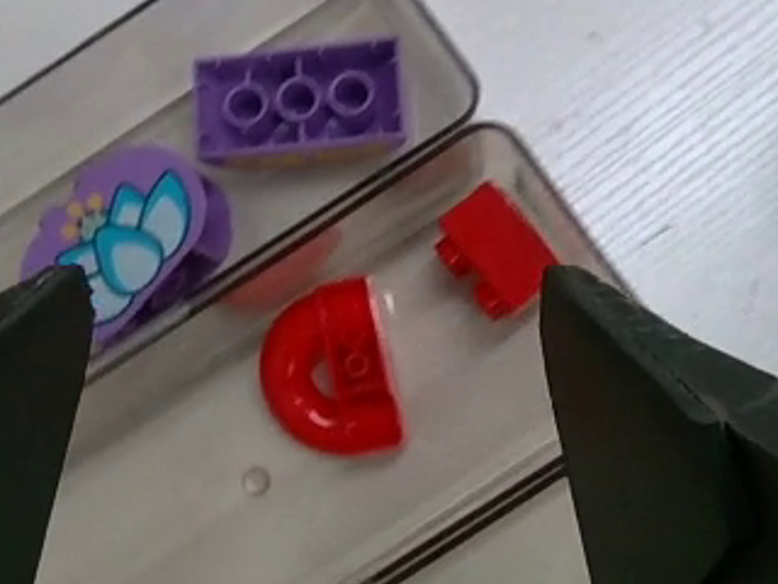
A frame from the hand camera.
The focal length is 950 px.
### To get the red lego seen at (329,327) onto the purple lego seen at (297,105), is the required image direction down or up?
up

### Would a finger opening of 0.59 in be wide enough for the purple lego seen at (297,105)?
no

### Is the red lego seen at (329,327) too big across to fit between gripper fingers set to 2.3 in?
no

